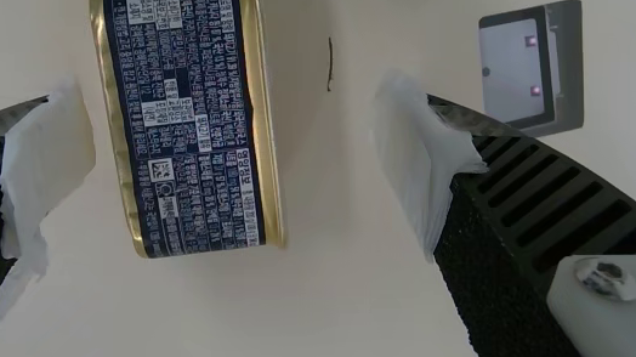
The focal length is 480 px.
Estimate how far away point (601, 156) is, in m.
0.234
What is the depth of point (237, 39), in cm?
14.0
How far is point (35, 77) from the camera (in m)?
0.184
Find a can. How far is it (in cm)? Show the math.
Pixel: (179, 34)
Edges: (109, 115), (268, 99)
Size in pixels = sqrt((268 - 109)**2 + (115 - 99)**2) = 160 px
Real size ~ 4.8 cm
Depth = focal length * real size / size in pixels = 480 * 4.8 / 160 = 14.4 cm
